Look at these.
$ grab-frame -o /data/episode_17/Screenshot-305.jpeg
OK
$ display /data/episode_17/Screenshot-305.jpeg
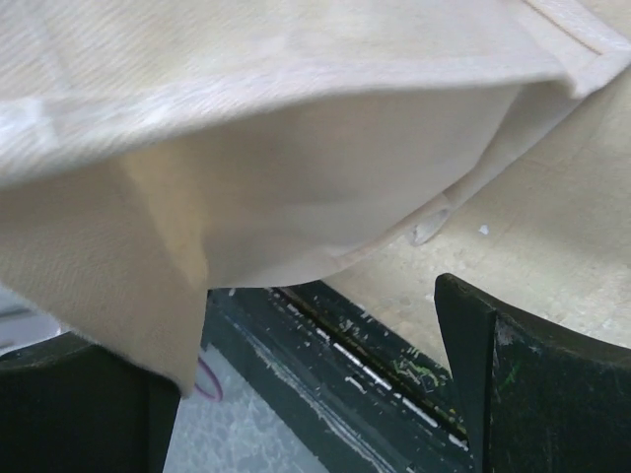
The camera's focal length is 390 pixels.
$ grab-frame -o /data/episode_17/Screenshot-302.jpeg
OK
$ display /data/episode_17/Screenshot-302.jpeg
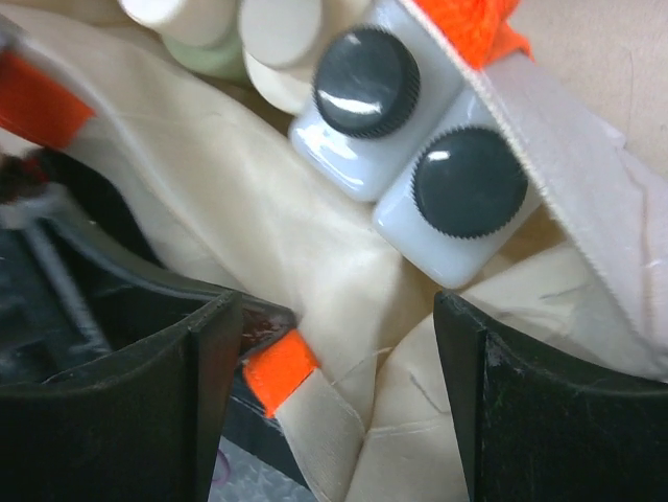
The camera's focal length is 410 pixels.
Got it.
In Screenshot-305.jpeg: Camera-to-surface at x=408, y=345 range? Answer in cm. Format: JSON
{"value_cm": 28.2}
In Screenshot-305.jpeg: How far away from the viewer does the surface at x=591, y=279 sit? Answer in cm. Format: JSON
{"value_cm": 20.1}
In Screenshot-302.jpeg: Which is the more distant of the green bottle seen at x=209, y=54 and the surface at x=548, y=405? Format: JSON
{"value": "green bottle seen at x=209, y=54"}
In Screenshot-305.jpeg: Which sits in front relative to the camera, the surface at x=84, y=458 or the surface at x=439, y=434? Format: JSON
{"value": "surface at x=84, y=458"}
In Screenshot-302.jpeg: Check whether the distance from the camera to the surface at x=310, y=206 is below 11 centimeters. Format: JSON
{"value": false}
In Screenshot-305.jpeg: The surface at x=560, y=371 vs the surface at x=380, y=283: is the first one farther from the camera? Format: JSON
{"value": false}
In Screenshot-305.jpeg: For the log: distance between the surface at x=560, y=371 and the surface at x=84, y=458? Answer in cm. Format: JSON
{"value_cm": 9.4}
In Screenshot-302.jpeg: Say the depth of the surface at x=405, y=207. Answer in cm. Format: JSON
{"value_cm": 15.6}
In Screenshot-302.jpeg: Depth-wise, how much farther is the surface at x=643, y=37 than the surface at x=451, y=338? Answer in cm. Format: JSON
{"value_cm": 11.9}
